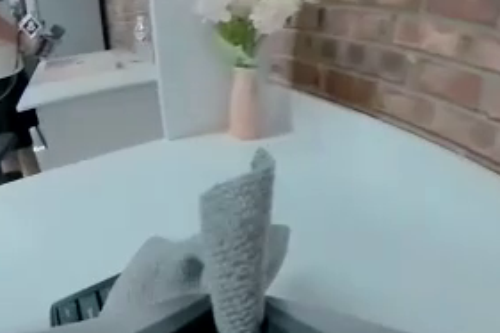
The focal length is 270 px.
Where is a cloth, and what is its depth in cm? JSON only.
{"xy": [241, 227], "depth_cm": 7.9}
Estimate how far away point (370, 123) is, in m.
0.385
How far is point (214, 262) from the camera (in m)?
0.081
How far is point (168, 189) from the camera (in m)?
0.361
